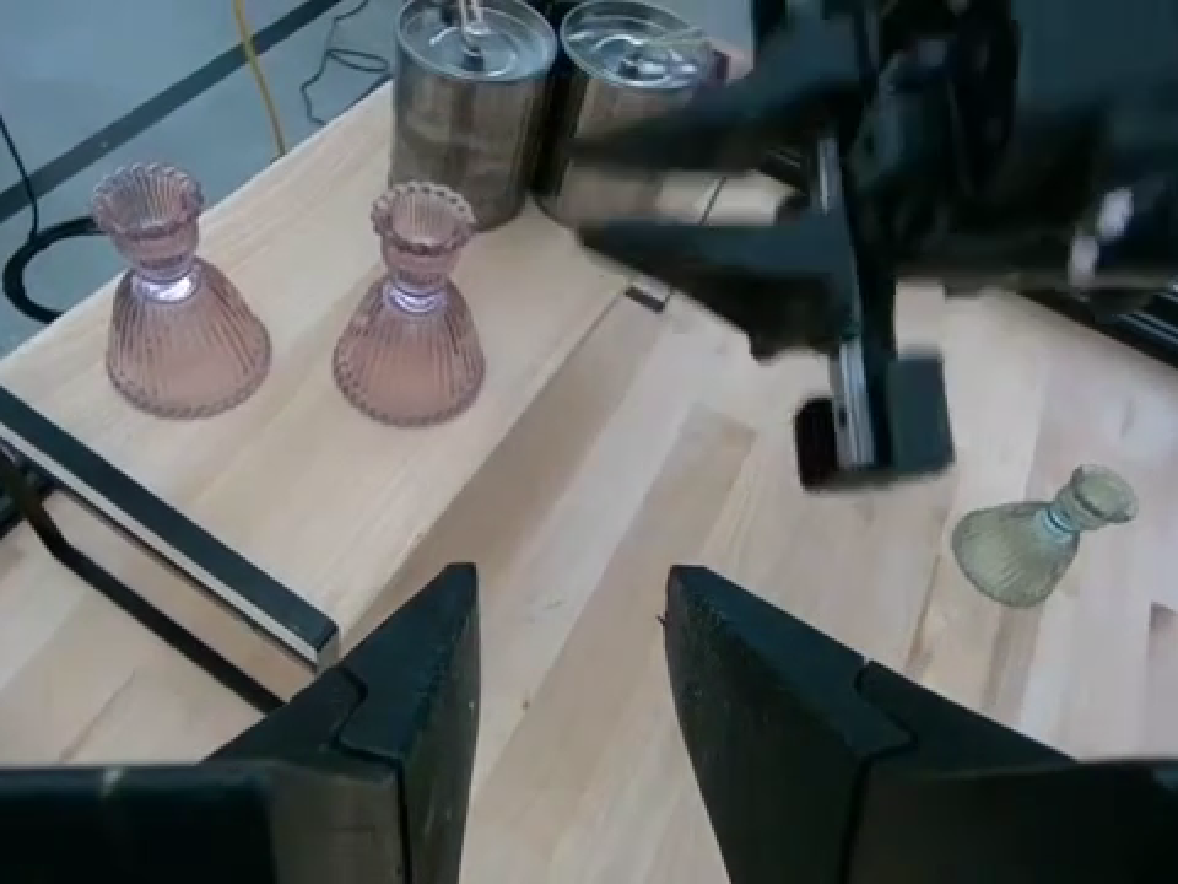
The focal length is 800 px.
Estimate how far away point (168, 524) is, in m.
0.276
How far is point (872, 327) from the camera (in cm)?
22.5
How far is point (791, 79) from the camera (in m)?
0.227
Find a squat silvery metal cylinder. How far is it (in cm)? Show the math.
Location: (477, 62)
Opposite edges: (395, 107), (539, 116)
Apparent span = √((539 - 395)² + (116 - 107)²) = 144 px
Actual span ≈ 6.8 cm
Distance from the camera = focal length × actual span / apparent span = 800 × 6.8 / 144 = 37.8 cm
